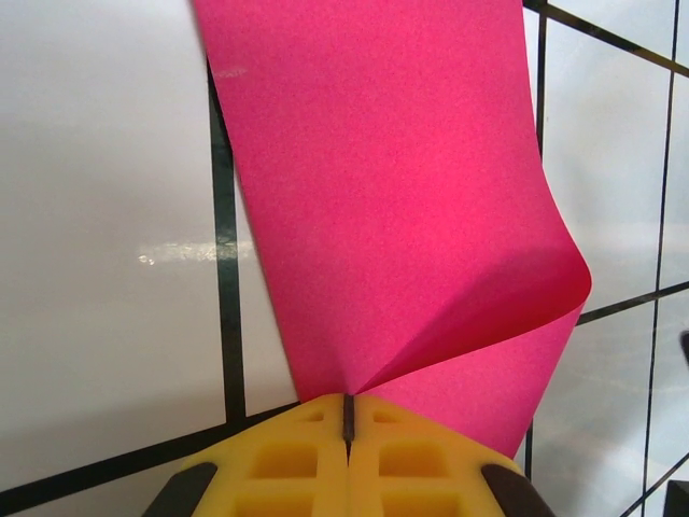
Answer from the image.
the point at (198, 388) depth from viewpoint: 77mm
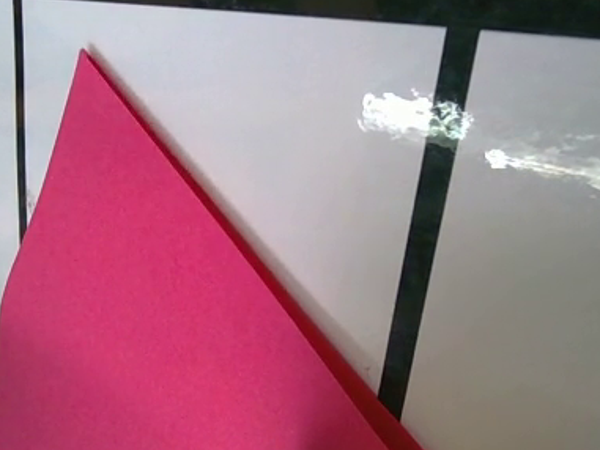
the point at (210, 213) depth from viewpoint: 96mm
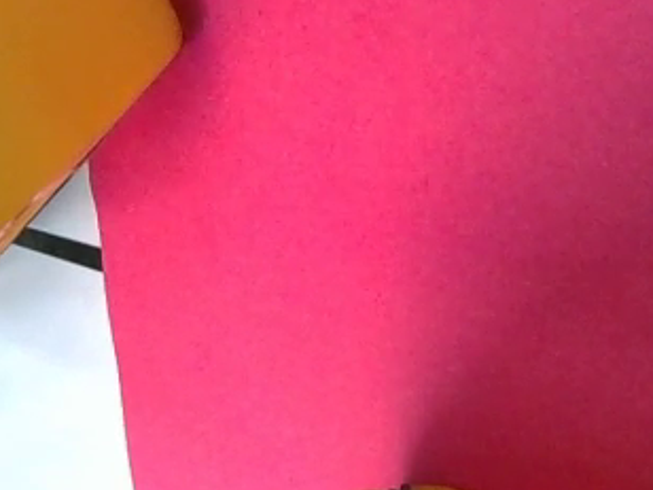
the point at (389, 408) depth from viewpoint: 94mm
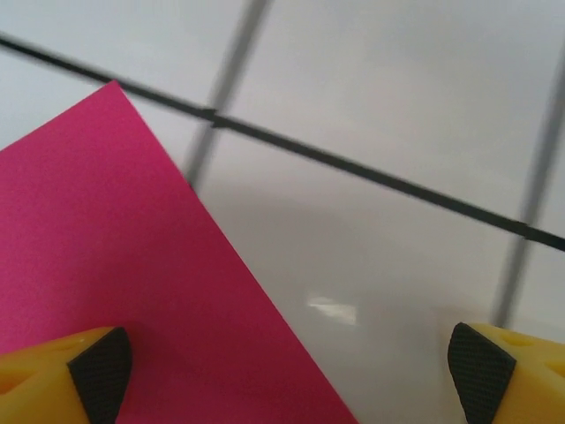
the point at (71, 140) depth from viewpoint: 98mm
